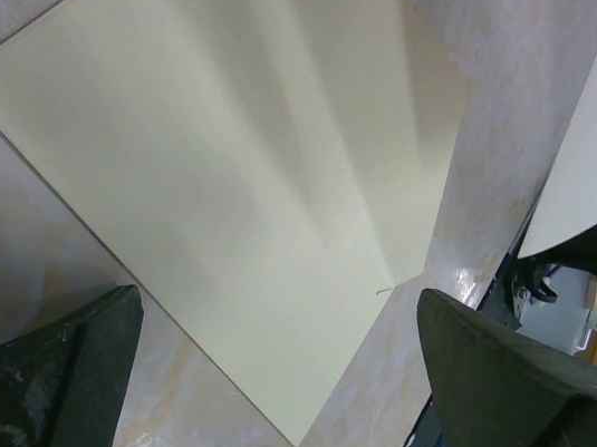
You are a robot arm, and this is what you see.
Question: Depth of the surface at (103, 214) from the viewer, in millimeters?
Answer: Depth: 138 mm.

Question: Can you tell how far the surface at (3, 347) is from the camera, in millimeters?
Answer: It's about 92 mm away.

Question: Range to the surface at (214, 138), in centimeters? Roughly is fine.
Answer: About 16 cm from the camera.

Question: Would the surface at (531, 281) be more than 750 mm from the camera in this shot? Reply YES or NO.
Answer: NO

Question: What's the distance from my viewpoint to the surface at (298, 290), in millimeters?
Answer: Estimated at 221 mm.

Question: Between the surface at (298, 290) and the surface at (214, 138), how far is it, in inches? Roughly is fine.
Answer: Somewhere around 3 in.

